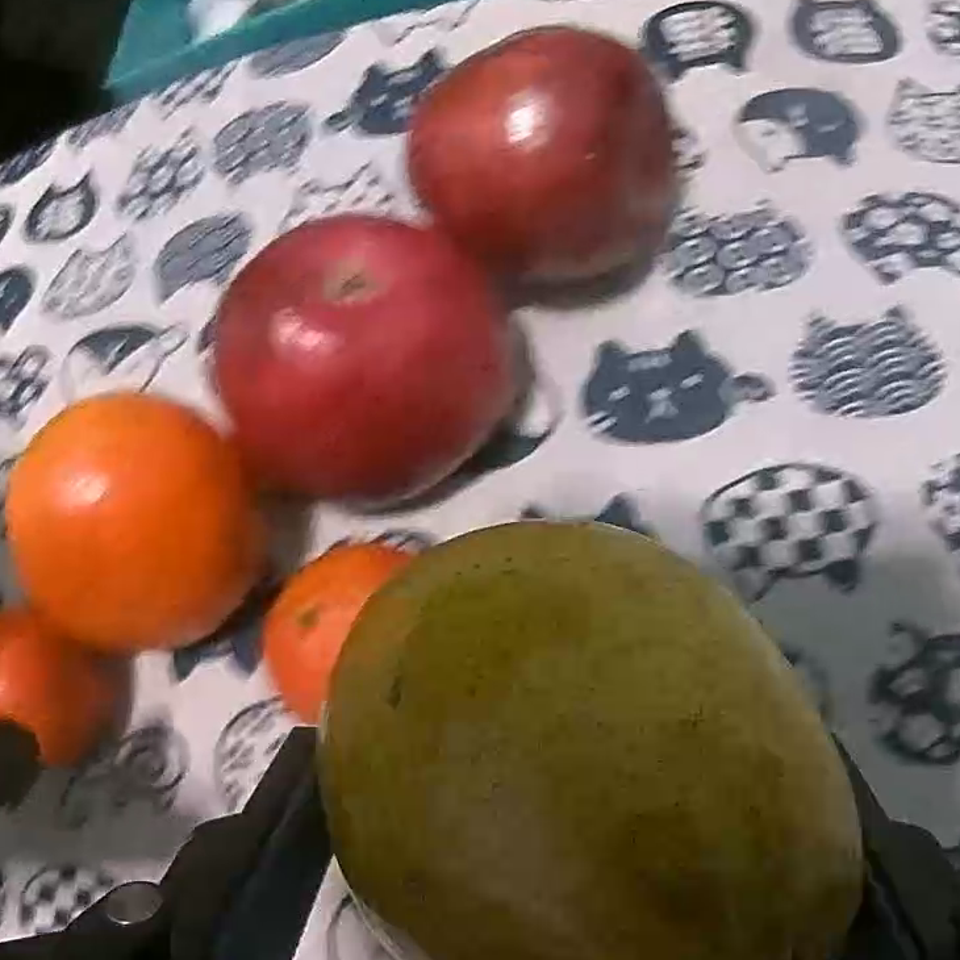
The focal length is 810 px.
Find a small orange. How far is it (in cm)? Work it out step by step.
Pixel: (320, 601)
Endpoints: (278, 690), (365, 542)
Apparent span = √((365 − 278)² + (690 − 542)²) = 172 px
Physical span ≈ 3.5 cm
Distance from the camera = focal length × physical span / apparent span = 810 × 3.5 / 172 = 16.5 cm
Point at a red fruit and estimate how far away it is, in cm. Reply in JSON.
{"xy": [539, 150], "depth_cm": 16.5}
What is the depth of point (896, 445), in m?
0.19
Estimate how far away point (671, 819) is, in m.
0.08
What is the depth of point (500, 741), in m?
0.08
